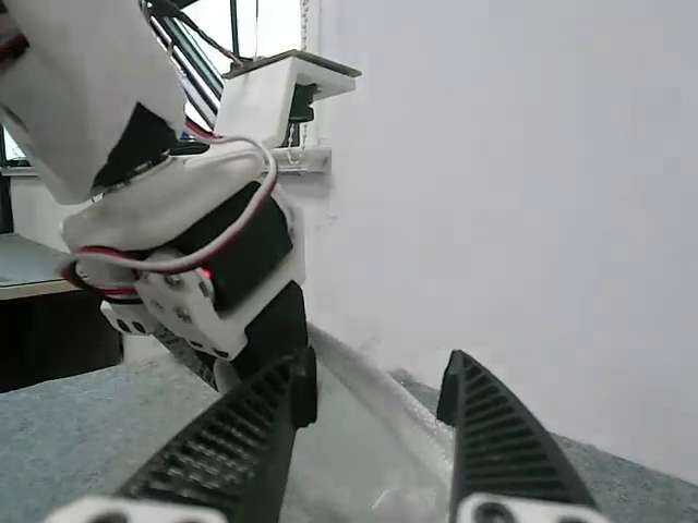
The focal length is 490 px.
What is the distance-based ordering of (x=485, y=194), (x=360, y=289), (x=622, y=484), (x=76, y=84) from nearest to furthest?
(x=76, y=84) < (x=622, y=484) < (x=485, y=194) < (x=360, y=289)

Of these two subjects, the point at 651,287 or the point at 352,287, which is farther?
the point at 352,287

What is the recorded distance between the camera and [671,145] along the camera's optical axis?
376 millimetres

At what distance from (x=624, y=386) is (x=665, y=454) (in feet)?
0.190

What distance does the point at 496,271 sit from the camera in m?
0.474

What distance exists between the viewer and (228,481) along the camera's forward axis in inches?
3.22

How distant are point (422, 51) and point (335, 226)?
228 mm

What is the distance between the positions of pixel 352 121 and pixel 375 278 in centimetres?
19.3

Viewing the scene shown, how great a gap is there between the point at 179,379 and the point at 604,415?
0.407 m

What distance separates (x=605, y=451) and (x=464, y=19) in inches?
16.49

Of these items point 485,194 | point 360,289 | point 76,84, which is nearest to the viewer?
point 76,84

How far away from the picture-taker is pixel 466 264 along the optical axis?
0.497 metres

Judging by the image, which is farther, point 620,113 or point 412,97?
point 412,97

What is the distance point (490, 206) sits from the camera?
47.8 centimetres

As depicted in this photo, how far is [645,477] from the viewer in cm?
37.9

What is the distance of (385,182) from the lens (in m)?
0.567

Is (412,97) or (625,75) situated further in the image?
(412,97)

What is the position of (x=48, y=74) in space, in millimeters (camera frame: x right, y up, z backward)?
(-74, 45, -117)

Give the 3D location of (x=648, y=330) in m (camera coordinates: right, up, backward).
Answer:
(0.225, -0.053, -0.383)

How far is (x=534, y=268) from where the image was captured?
44.7 cm

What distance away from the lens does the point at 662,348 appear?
0.378 metres

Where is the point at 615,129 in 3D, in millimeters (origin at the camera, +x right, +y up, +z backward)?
(209, 108, -402)

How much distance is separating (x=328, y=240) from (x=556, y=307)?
30.3 centimetres
